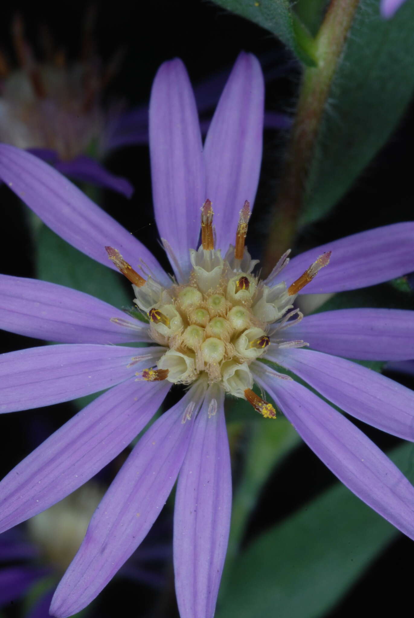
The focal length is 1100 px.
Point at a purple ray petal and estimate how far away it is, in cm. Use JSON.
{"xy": [177, 162], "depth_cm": 5.2}
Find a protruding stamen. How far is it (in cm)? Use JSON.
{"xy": [242, 230], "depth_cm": 5.0}
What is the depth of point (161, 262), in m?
0.054
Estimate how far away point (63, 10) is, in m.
0.071
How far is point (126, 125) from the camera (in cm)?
7.2
